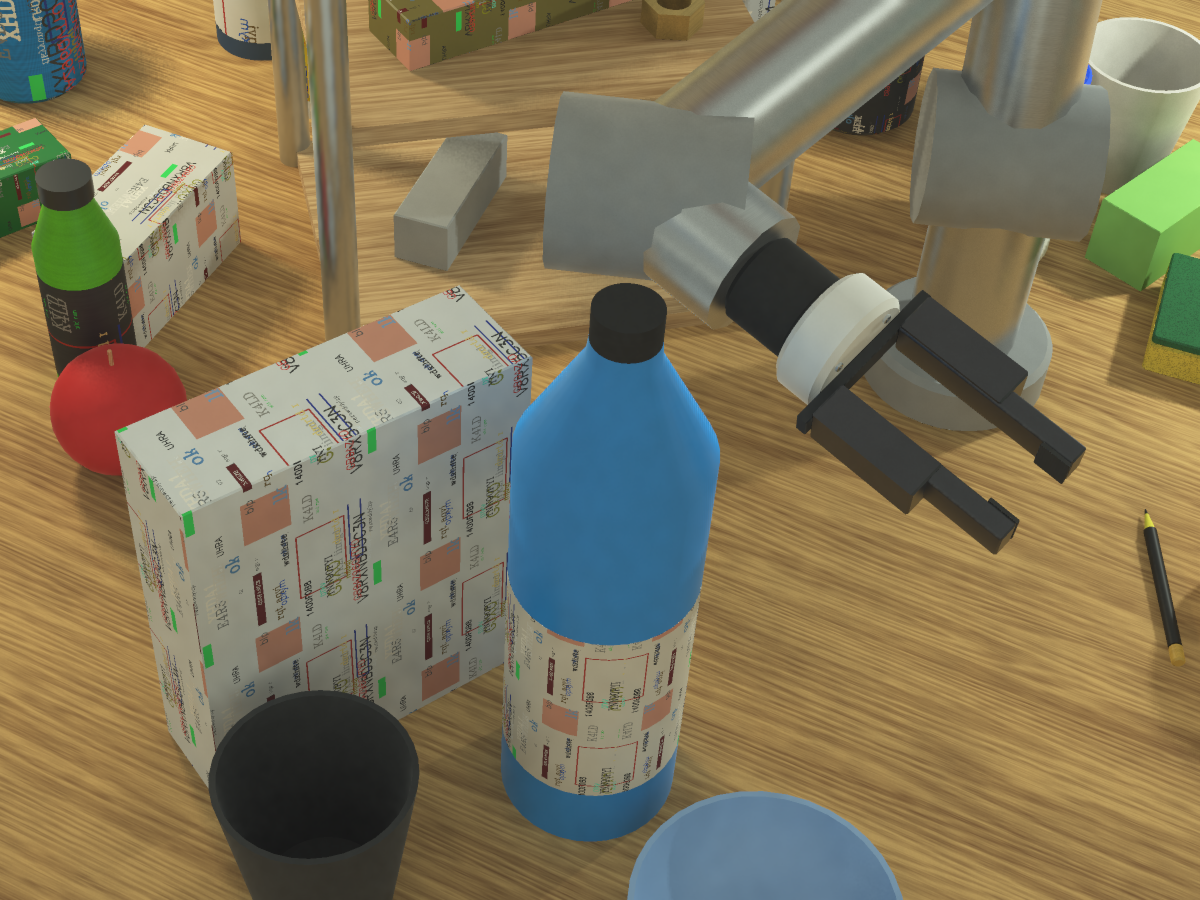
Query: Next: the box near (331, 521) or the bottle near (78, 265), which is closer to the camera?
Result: box
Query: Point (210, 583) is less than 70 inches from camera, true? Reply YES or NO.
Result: YES.
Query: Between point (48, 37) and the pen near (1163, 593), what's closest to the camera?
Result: pen near (1163, 593)
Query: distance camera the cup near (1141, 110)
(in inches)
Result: 49.4
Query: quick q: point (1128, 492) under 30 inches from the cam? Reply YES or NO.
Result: NO.
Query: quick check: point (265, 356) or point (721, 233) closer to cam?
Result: point (721, 233)
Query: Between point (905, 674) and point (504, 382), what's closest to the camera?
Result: point (504, 382)
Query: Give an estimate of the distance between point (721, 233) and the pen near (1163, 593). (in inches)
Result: 14.1
